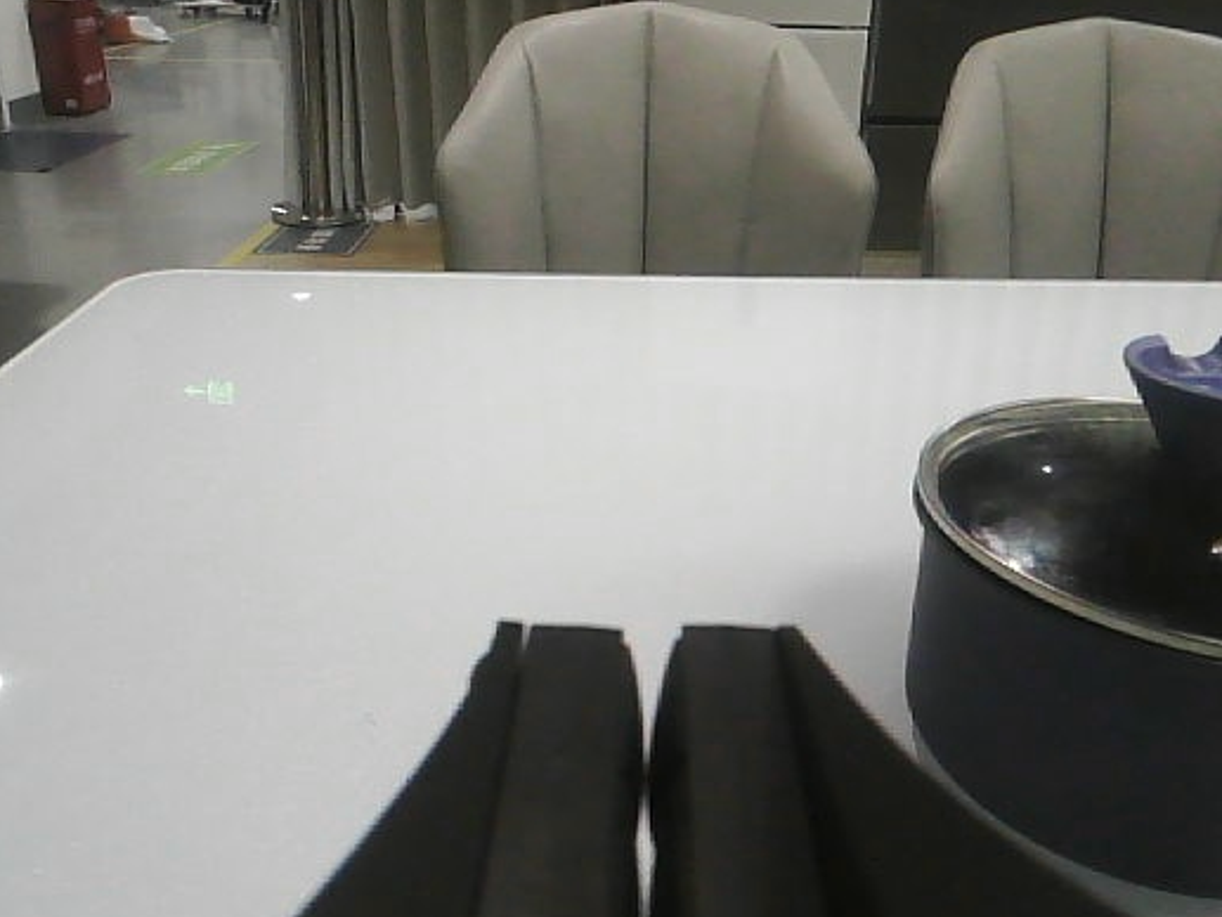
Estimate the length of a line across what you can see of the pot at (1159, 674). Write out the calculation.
Real span ≈ 16.3 cm
Edges: (1159, 339), (1159, 887)
Apparent span = 887 - 339 = 548 px
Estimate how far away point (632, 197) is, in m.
1.318
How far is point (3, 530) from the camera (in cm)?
51.0
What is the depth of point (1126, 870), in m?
0.341
